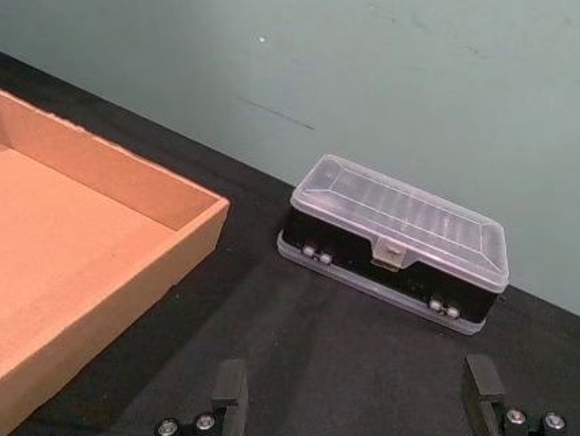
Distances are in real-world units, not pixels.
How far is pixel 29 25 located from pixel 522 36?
2.428 ft

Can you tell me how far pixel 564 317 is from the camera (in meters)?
0.43

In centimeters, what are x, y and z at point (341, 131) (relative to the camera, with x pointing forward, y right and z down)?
(72.9, 7.1, -11.8)

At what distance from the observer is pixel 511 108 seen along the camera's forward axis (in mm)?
632

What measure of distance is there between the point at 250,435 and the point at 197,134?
24.29 inches

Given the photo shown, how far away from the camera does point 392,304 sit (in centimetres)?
37.4

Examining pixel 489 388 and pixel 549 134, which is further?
pixel 549 134

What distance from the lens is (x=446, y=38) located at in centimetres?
62.9

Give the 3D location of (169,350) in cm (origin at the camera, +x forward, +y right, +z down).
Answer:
(28.7, -6.2, 6.9)

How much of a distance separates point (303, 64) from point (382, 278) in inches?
16.67

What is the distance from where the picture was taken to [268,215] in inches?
16.82

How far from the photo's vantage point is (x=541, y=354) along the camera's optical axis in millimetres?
376

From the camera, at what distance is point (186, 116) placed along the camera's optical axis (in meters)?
0.81

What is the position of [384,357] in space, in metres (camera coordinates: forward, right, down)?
(0.330, 0.058, 0.085)

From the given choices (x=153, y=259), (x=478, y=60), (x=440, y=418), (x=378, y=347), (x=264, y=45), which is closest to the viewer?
(x=153, y=259)

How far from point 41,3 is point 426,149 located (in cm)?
63.2

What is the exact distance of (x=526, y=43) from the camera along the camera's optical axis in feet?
1.96

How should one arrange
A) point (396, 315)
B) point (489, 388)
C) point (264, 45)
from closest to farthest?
point (489, 388), point (396, 315), point (264, 45)

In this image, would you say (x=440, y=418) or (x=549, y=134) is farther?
(x=549, y=134)

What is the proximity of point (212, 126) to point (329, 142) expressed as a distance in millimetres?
185

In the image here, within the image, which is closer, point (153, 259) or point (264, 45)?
point (153, 259)

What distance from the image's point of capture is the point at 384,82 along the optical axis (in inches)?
26.73

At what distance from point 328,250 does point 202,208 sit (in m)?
0.09
